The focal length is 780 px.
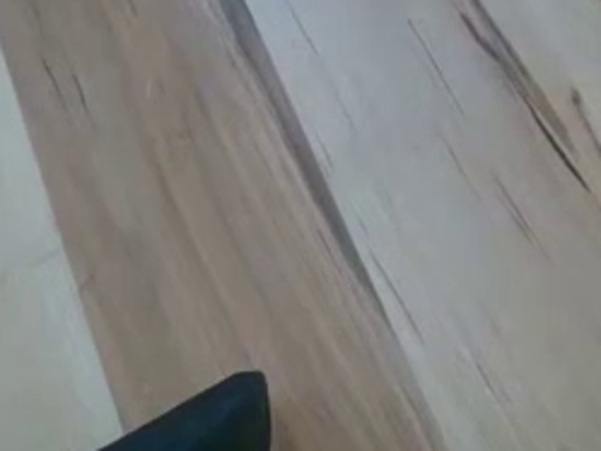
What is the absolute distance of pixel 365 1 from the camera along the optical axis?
14.5 cm

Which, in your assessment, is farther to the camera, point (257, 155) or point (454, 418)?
point (257, 155)

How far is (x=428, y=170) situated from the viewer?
13.0 cm

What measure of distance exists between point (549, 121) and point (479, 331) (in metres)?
0.038

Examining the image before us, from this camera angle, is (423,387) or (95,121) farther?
(95,121)

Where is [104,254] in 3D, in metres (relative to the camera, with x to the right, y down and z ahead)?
(-0.032, 0.005, 0.142)

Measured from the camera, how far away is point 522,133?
12.8 cm

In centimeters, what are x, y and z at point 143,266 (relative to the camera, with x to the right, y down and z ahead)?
(-2.5, 0.7, 13.9)

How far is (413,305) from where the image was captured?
0.123 metres

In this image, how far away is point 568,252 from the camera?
0.119 m

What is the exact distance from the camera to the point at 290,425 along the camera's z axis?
0.122 meters

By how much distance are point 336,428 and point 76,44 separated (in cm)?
8.8

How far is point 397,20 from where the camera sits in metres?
0.142

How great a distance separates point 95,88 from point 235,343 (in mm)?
57

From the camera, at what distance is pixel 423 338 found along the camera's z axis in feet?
0.396

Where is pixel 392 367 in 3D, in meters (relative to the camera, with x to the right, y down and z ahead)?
(0.014, 0.022, 0.121)

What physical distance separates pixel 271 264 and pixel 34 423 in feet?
0.149

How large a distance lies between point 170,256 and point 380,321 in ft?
0.125

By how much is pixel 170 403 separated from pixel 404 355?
3.8cm

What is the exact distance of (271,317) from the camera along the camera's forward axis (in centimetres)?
12.9
